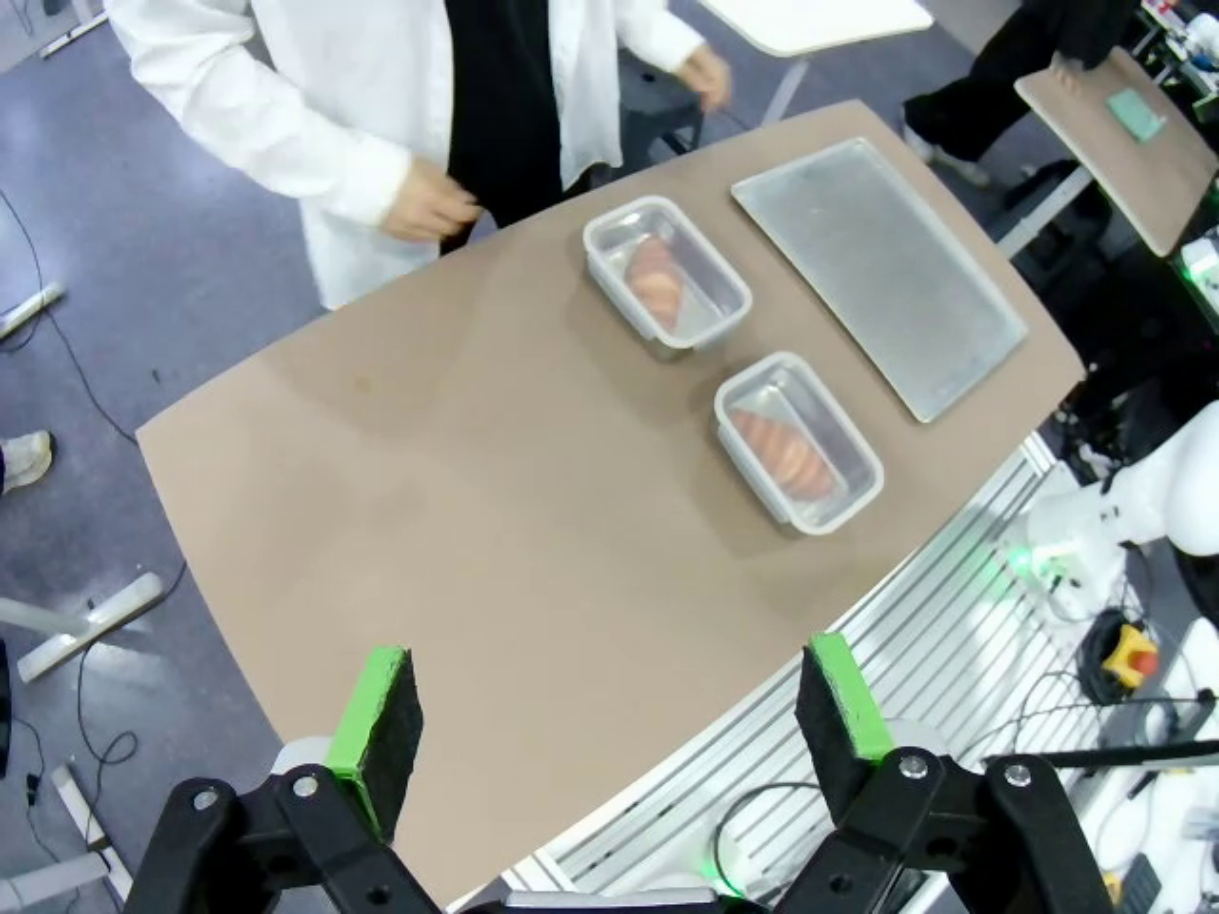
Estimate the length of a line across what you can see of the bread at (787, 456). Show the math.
Actual size ≈ 13.1 cm
Endpoints: (745, 410), (823, 496)
Size in pixels = √((823 - 745)² + (496 - 410)²) = 116 px
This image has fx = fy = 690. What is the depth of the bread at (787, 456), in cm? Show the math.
Distance = focal length × actual size / size in pixels = 690 × 13.1 / 116 = 77.9 cm
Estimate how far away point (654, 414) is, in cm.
75.5
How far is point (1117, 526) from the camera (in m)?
0.79
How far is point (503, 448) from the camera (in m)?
0.71
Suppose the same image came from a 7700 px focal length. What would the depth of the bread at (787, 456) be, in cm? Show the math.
Distance = focal length × actual size / size in pixels = 7700 × 13.1 / 116 = 869.6 cm
